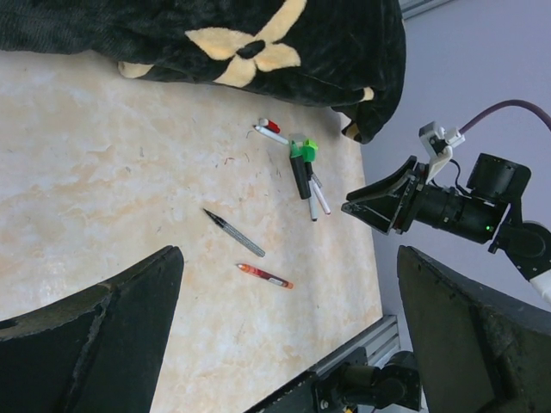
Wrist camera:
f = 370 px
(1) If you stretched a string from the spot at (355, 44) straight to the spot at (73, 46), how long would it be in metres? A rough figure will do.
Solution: 0.32 metres
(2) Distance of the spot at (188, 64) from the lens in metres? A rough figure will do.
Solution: 0.35 metres
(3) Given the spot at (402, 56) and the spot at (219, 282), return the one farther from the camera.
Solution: the spot at (402, 56)
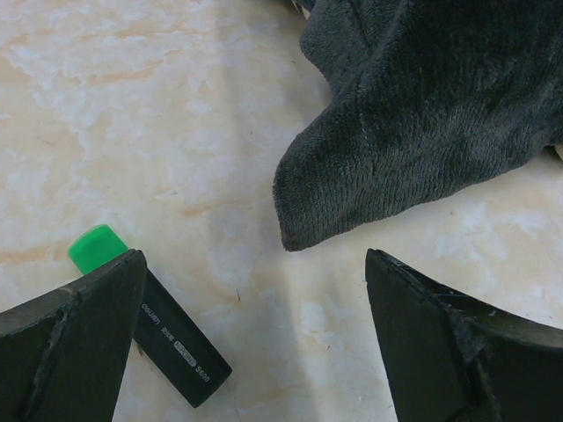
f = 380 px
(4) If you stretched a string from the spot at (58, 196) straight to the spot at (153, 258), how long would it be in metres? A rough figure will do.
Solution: 0.08 metres
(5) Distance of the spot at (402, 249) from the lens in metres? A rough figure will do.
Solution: 0.22 metres
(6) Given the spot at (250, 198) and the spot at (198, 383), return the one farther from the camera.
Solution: the spot at (250, 198)
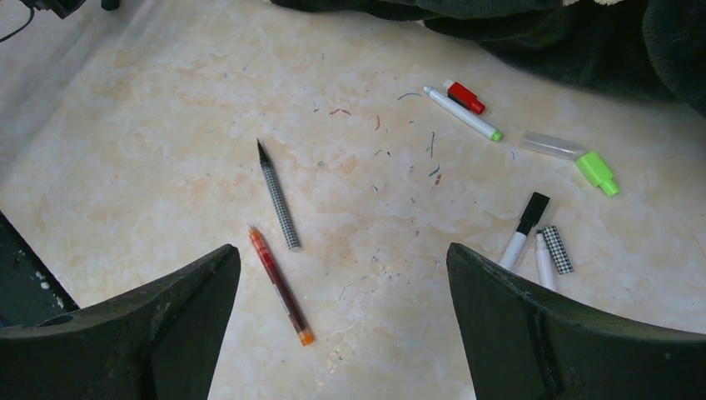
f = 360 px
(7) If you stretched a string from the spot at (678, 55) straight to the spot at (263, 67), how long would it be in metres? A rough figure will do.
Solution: 0.34 metres
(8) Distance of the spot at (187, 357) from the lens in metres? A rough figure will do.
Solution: 0.10 metres
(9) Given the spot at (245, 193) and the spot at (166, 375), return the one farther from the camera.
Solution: the spot at (245, 193)
